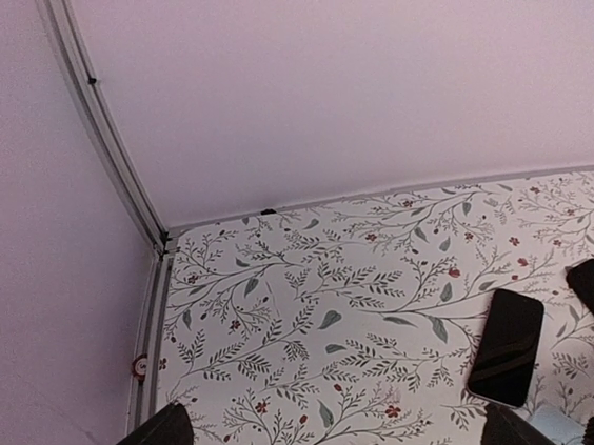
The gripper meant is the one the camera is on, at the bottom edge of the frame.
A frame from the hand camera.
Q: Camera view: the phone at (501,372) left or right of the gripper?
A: right
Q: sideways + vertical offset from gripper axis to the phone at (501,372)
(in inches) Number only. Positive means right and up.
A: [7.2, -7.3]
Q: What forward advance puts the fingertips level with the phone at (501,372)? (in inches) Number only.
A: 7.6
